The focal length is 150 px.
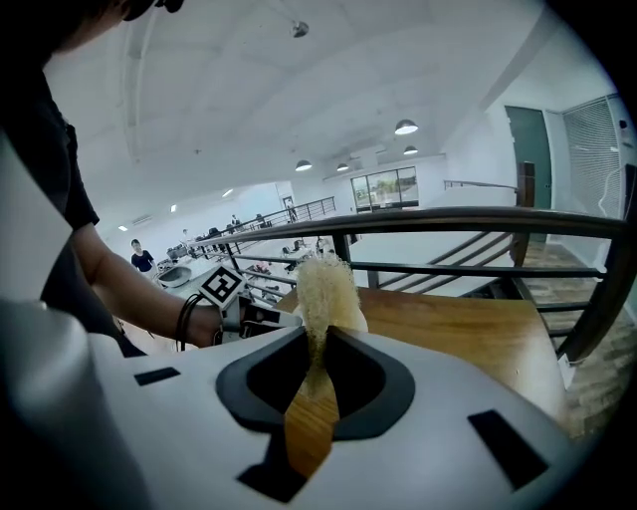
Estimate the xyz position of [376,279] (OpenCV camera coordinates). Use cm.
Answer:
(98.7, 43.1, 230.2)

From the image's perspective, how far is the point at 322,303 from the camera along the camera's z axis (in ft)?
0.332

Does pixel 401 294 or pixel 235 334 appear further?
pixel 401 294

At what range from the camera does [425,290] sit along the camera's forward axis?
178.9 centimetres

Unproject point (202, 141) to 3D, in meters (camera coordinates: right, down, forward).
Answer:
(-2.665, -2.617, 2.554)

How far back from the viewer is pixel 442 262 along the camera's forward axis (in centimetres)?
157.5

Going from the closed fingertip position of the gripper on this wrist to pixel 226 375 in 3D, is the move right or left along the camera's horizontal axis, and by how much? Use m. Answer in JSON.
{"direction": "left", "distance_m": 0.029}

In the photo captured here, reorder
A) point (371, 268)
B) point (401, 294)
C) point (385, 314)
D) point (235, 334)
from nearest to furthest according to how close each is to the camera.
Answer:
point (235, 334), point (385, 314), point (401, 294), point (371, 268)

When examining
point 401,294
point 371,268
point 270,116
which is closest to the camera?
point 401,294

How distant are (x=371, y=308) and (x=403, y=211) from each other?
360 millimetres

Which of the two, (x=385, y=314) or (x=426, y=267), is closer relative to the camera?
(x=385, y=314)

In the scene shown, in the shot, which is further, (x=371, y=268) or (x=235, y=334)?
(x=371, y=268)

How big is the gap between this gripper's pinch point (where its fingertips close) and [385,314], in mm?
443

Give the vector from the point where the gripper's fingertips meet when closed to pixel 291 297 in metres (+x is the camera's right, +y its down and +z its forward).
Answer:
(-0.106, 0.155, 0.572)

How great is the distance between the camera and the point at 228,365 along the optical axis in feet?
0.168

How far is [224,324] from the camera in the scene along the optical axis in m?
0.201

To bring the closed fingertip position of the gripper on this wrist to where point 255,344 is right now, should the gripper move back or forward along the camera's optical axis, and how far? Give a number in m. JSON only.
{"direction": "back", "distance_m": 0.034}

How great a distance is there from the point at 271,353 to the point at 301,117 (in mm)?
4597

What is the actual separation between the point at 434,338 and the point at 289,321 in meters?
0.391

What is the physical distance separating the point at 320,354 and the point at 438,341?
41.6 centimetres

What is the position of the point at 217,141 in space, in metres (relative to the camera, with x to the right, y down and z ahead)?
(-2.426, -2.745, 2.822)

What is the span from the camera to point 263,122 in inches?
113.36

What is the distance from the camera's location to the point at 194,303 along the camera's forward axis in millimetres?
212

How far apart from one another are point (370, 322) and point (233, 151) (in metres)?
4.753

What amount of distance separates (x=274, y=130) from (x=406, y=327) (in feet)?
15.750

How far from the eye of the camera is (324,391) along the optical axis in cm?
9.5

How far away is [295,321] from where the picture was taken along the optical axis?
0.258 meters
